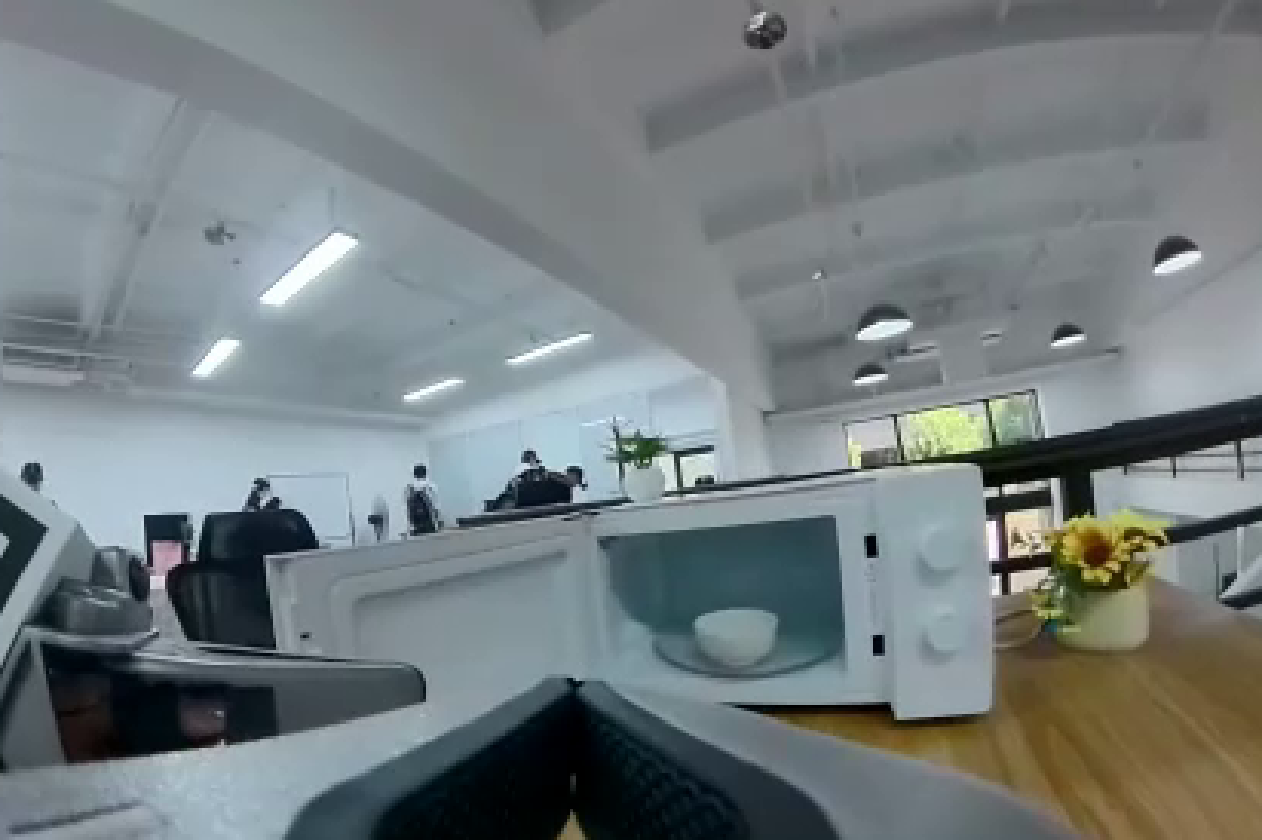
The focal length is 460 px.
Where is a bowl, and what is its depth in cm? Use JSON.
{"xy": [736, 639], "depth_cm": 50.0}
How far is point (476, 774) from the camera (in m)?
0.071
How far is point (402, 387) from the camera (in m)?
6.001
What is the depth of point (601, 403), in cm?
559.4
